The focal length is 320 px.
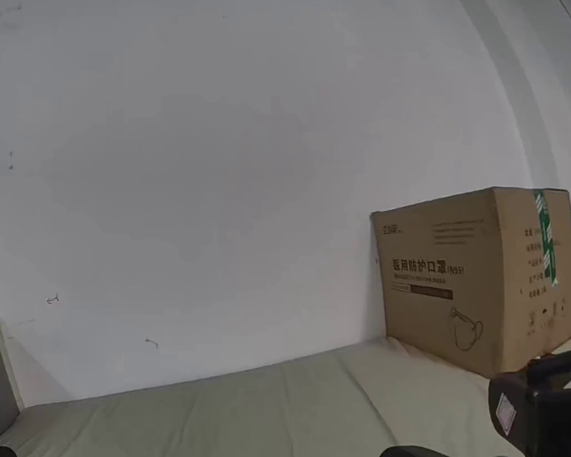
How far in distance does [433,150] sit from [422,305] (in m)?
0.745

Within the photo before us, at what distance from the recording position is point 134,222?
3.284 ft

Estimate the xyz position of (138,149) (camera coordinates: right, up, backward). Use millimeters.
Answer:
(-497, 302, -1034)

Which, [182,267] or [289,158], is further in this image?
[289,158]

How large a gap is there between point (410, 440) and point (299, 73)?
1.287m

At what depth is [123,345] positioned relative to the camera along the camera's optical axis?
93.6 centimetres

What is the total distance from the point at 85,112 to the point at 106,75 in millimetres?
178

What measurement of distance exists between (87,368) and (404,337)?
1.193 m

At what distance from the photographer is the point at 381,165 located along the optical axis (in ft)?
4.294

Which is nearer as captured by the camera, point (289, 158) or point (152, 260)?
point (152, 260)

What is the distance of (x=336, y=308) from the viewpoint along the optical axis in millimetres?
1195

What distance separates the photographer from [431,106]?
1442mm

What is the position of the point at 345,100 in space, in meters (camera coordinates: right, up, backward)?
(0.274, 0.541, -1.299)

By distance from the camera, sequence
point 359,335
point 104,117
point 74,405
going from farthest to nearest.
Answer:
point 359,335 > point 104,117 > point 74,405

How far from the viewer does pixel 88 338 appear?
0.900 meters

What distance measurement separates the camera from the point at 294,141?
3.977ft

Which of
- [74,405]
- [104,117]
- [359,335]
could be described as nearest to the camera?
[74,405]

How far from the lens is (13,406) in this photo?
682 millimetres

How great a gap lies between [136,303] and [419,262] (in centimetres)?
98.1

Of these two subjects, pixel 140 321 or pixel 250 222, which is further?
pixel 250 222

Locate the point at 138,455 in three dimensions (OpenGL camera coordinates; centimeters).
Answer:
(-30.5, -49.9, -51.6)

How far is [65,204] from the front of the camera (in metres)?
0.932

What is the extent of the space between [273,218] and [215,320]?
41.9 centimetres
